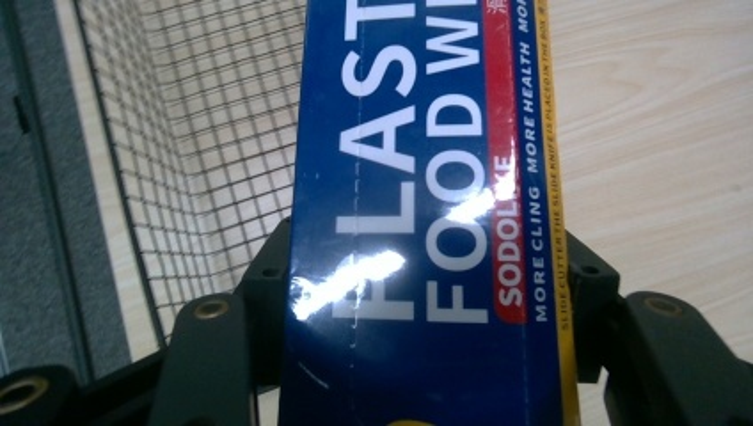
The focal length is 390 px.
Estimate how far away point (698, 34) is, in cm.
27.5
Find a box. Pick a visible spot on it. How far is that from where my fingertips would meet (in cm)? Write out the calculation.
Where the fingertips would meet: at (409, 238), depth ≈ 11.4 cm
Box: at (427, 203), depth ≈ 7.0 cm
Ahead = object depth − fingertip depth = 7.0 − 11.4 = -4.4 cm
Right of the fingertips ≈ 0.0 cm
Down from the fingertips ≈ -0.9 cm
Straight-line distance = √(ahead² + right² + down²) = √((-4.4)² + 0.0² + (-0.9)²) = 4.5 cm
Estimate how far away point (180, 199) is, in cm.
24.5
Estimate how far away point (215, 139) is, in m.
0.252
